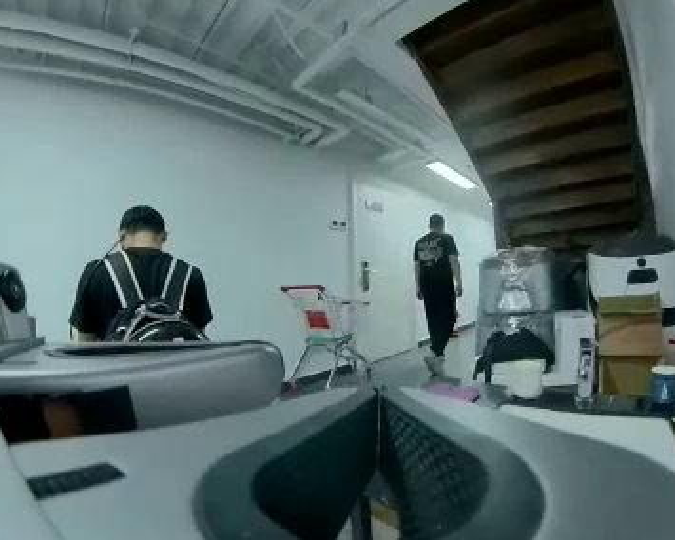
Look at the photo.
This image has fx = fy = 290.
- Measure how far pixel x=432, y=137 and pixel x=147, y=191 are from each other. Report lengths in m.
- About 2.496 m.
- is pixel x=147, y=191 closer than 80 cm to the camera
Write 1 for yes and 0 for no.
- 0
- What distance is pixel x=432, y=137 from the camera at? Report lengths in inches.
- 101.3 in, roughly.
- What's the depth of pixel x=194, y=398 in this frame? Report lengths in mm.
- About 91 mm from the camera.
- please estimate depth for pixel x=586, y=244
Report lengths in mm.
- About 1993 mm.
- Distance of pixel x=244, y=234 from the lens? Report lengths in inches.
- Around 87.2 in.
